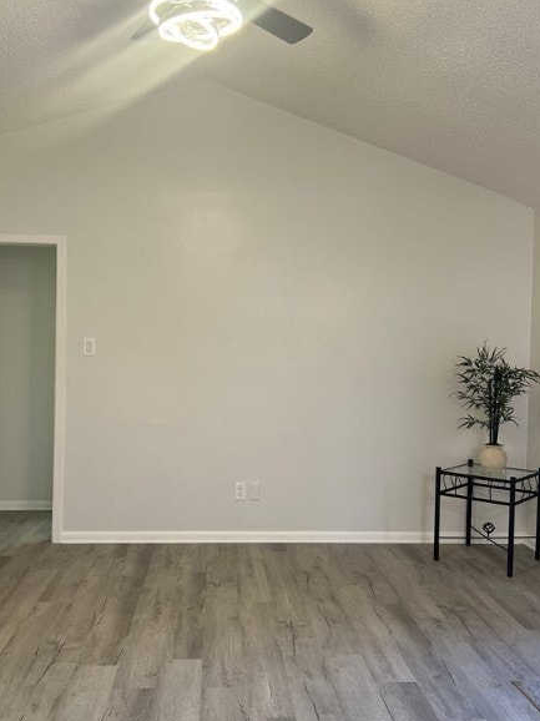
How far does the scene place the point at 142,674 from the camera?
2.70 m

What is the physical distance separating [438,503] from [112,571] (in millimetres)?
2027

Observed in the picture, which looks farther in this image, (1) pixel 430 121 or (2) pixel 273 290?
(2) pixel 273 290

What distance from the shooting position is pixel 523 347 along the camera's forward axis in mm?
4599

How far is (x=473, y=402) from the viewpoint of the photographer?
173 inches

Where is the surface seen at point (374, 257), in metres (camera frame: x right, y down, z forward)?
(0.72, -0.71, 4.59)

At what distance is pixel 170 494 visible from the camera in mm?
4520

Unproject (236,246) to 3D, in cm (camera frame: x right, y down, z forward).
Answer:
(-23, -77, 454)

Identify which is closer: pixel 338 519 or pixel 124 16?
pixel 124 16

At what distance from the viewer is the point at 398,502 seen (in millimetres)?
4583

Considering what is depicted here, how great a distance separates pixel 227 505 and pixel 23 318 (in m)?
2.30

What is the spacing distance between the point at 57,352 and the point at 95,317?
337mm

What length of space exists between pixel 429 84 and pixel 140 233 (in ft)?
6.86

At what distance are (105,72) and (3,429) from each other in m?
2.92

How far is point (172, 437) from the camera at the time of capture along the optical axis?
4522 millimetres

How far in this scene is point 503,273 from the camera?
4605 mm

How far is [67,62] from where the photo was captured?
361cm

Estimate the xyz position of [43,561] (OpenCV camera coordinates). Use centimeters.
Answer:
(-138, 122, 410)

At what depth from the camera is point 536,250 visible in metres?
4.53

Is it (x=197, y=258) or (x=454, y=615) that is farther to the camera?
(x=197, y=258)

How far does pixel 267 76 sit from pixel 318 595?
3017mm
